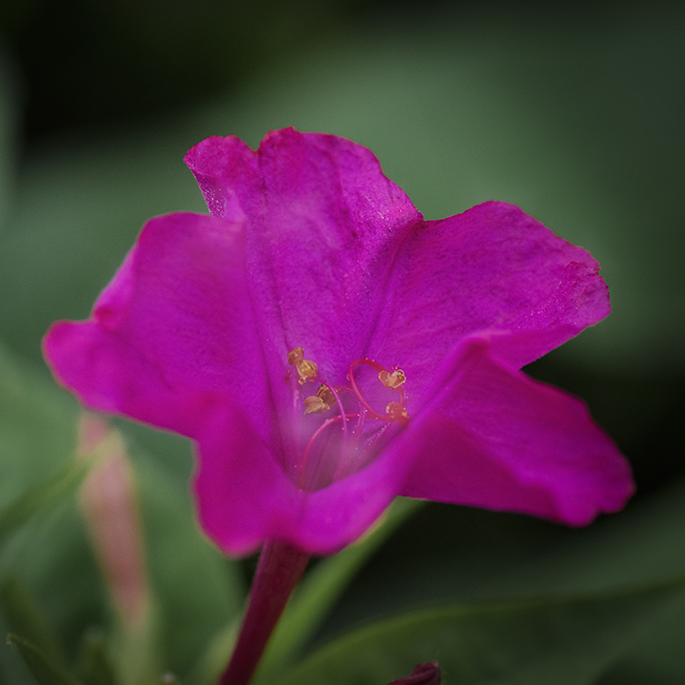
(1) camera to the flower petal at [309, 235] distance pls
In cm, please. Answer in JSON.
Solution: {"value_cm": 6.3}
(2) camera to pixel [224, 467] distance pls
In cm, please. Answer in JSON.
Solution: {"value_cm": 5.3}
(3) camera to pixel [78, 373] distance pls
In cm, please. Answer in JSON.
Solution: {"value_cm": 5.5}
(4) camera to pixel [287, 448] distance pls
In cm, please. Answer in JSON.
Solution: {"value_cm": 6.5}
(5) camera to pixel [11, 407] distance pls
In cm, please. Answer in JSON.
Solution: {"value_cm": 8.3}
